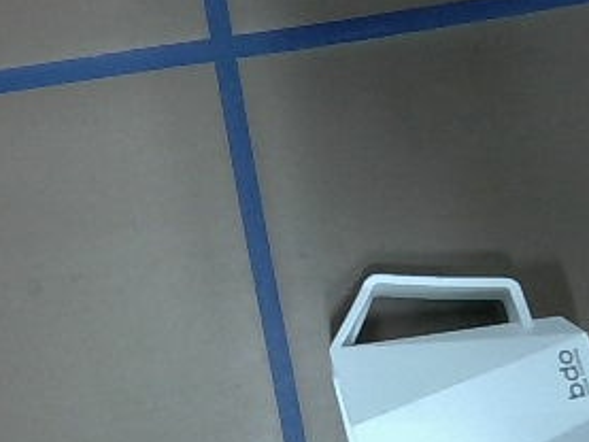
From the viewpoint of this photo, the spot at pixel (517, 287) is 42.4cm away.
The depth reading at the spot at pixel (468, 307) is 44.5cm.
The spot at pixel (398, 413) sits 37.5cm from the camera.
